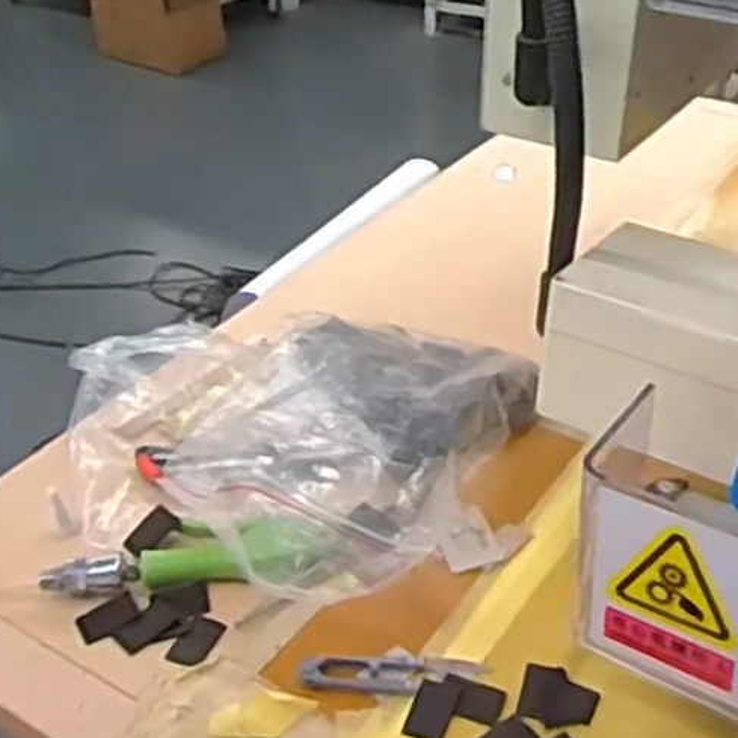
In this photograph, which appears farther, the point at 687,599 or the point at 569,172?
the point at 569,172

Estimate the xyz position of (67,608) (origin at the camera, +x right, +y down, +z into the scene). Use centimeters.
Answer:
(-17.8, 14.1, 63.8)

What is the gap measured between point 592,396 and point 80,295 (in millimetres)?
1907

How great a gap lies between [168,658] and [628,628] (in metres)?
0.262

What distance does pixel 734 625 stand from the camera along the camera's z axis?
1.503 feet

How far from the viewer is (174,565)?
2.129 feet

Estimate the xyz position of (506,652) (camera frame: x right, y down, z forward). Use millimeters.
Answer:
(76, 158, 592)

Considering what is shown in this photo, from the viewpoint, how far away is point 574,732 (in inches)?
21.60

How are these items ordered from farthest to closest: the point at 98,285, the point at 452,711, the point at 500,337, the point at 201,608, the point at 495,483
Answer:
1. the point at 98,285
2. the point at 500,337
3. the point at 495,483
4. the point at 201,608
5. the point at 452,711

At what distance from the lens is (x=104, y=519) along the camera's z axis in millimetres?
711

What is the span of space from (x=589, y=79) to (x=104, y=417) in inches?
15.71

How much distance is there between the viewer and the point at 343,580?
615 millimetres

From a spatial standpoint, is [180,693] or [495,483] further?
[495,483]

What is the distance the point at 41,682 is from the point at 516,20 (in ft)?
1.566

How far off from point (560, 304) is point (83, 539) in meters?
0.342

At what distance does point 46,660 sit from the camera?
0.615 metres

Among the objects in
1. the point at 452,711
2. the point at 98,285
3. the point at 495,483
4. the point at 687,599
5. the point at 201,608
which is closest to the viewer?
the point at 687,599

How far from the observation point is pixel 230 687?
58.9 centimetres

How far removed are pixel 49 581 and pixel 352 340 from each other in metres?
0.244

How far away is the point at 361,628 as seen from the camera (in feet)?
2.032

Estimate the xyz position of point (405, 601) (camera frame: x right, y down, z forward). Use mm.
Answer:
(22, 138, 636)

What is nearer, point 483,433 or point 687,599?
point 687,599

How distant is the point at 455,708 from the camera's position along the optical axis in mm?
562
